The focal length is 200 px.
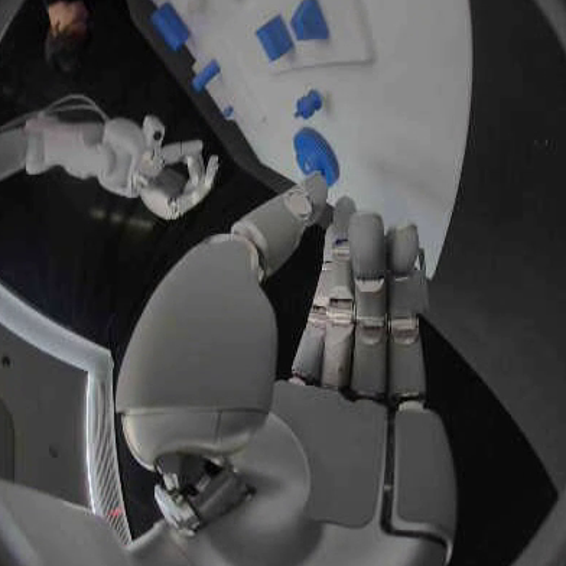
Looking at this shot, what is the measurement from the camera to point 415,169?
10.7 centimetres

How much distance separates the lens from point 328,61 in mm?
88

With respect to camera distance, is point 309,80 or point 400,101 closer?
point 400,101

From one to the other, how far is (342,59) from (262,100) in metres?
0.150

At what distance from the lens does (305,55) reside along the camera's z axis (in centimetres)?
9.6

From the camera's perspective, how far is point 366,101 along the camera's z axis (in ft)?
0.326

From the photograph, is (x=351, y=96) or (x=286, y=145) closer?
(x=351, y=96)

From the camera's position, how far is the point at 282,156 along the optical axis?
29.4 cm

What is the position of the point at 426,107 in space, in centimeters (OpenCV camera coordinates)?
(7.6, -7.3, 7.0)

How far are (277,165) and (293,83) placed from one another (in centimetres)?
21.1

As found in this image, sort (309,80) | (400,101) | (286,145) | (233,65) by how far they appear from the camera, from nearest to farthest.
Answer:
(400,101)
(309,80)
(233,65)
(286,145)

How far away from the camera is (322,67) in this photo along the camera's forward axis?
102 millimetres

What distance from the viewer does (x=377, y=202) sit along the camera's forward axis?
0.173m

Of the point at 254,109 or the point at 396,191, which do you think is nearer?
the point at 396,191

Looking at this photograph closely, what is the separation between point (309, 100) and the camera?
114mm

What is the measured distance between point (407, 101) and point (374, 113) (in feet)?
0.090

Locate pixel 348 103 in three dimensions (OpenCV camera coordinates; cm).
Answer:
(4.7, -10.1, 11.1)

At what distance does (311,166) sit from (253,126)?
0.168m

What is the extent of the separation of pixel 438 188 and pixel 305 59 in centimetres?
11.4

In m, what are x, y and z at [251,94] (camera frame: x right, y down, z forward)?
(-0.039, -0.189, 0.200)

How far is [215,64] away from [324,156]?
0.173 metres

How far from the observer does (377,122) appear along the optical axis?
10.5 centimetres

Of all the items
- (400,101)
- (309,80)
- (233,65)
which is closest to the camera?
(400,101)
